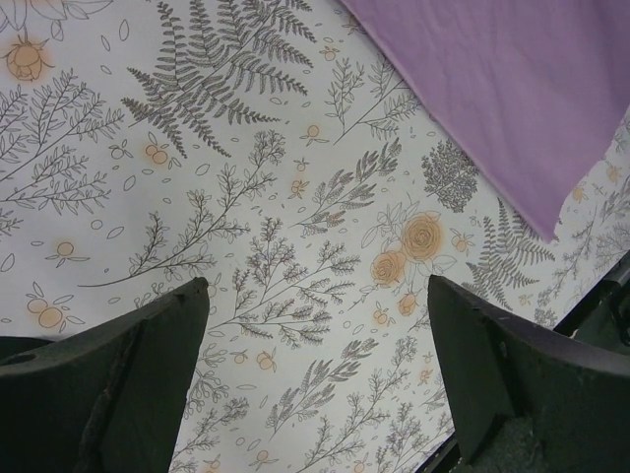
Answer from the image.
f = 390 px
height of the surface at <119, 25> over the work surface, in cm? It's 0.0 cm up.
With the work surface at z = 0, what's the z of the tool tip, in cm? I'd estimate 13.2 cm.
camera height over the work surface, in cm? The camera is at 26.8 cm.
